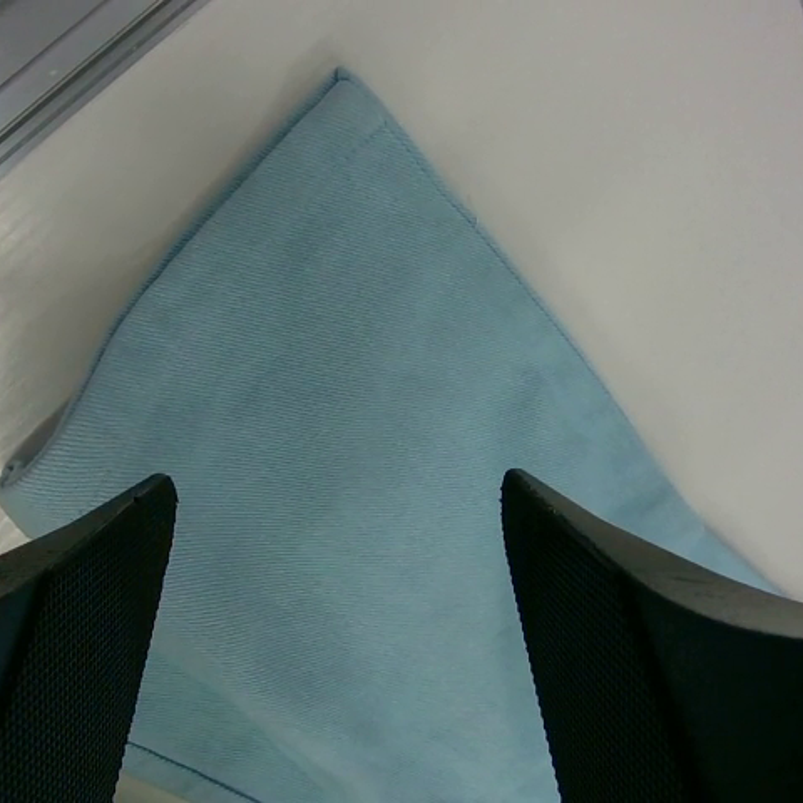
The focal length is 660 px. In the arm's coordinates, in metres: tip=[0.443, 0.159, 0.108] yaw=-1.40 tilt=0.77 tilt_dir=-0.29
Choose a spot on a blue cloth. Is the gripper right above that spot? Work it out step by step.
Blue cloth: pixel (335, 363)
Going straight down, the gripper lands at: (233, 409)
Offset right in the image ≈ 0.038 m
Offset up in the image ≈ 0.014 m
Image right, in the arm's axes = (cos(yaw), sin(yaw)) = (cos(-1.40), sin(-1.40)) = (0.170, -0.985)
Image up, in the arm's axes = (-sin(yaw), cos(yaw)) = (0.985, 0.170)
Move = offset right × image right + offset up × image up = 0.038 × (0.170, -0.985) + 0.014 × (0.985, 0.170) = (0.020, -0.035) m
Target = tip + move = (0.443, 0.159) + (0.020, -0.035) = (0.463, 0.124) m
Length of the move = √(0.020² + (-0.035)²) = 0.040 m
Lined up (within 0.02 m)? 0.040 ≥ 0.02, so no
